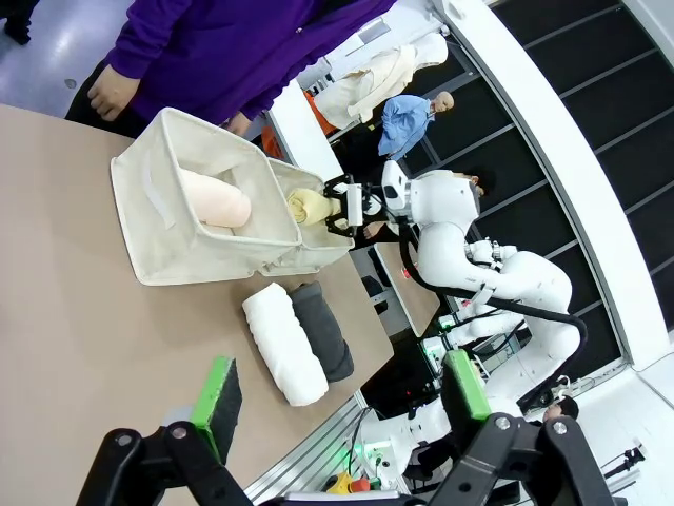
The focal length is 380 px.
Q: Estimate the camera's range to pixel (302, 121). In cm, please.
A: 164.3 cm
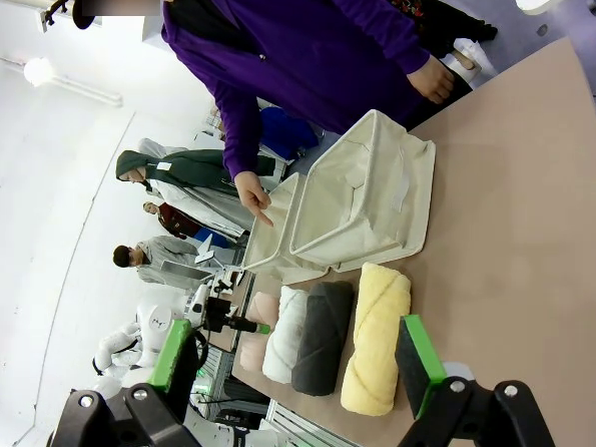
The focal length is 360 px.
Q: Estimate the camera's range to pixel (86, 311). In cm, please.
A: 460.2 cm
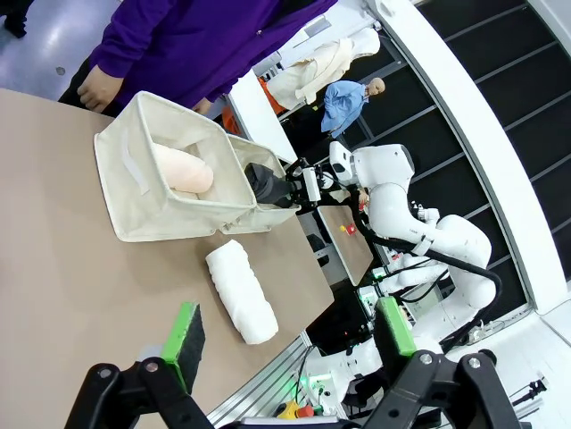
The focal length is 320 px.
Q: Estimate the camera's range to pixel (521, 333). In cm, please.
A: 310.0 cm
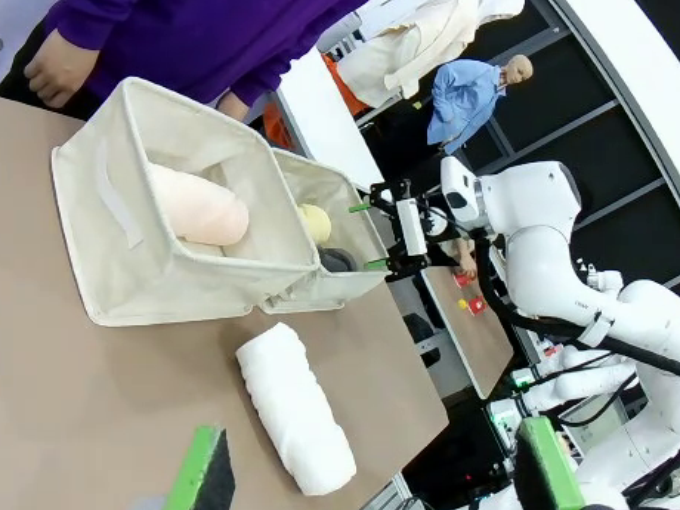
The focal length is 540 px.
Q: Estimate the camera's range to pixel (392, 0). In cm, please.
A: 476.9 cm
